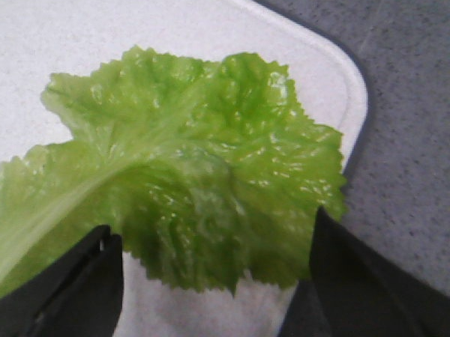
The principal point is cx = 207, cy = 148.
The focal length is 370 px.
Could you estimate the x, y, z coordinates of the lettuce relative to the camera? I'd like them in cm, and the axes are x right, y down, z forward. (-0.4, 0.3, 14.1)
